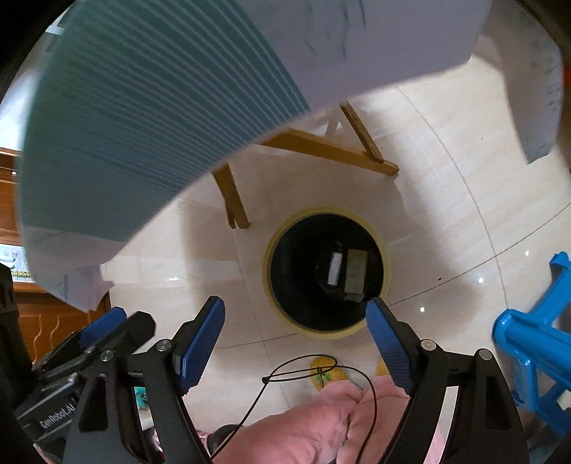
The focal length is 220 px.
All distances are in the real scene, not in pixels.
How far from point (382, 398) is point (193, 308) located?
768 mm

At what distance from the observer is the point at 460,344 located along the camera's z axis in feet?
1.41

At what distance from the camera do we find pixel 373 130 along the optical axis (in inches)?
22.47

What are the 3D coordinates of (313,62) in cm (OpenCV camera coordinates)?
(0.9, -9.0, 8.1)

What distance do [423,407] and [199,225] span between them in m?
0.90

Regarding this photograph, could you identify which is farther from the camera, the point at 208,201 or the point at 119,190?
the point at 208,201

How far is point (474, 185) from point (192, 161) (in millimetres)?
644

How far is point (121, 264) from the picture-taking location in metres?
1.16

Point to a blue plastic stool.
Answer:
[535,343]

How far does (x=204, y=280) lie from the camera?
0.80m

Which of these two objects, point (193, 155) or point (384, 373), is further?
point (384, 373)

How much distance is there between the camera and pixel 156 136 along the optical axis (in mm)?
90

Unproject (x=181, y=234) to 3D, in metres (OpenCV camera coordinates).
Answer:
(-0.497, -0.044, 0.873)

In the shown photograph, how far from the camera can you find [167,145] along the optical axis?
0.10 m

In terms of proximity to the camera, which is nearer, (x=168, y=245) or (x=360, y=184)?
(x=360, y=184)

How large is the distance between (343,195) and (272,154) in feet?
0.96

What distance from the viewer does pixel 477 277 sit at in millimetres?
427

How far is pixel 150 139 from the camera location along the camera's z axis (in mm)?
89
